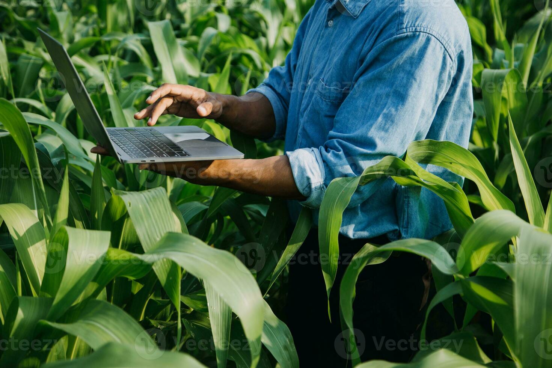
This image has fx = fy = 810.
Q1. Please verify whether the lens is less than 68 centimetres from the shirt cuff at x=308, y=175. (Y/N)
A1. N

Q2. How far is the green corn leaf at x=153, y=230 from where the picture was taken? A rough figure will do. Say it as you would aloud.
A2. One hundred twenty-two centimetres

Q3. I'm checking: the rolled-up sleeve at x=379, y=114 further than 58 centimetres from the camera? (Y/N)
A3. Y

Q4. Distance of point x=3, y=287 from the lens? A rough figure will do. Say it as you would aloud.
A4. One hundred twenty-seven centimetres

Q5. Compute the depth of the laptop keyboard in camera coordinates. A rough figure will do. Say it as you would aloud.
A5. One hundred forty-three centimetres

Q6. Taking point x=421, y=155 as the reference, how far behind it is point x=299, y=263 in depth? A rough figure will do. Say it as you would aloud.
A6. Twenty-four centimetres

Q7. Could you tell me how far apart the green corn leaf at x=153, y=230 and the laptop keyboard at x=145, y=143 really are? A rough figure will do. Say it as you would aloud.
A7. Twenty-five centimetres

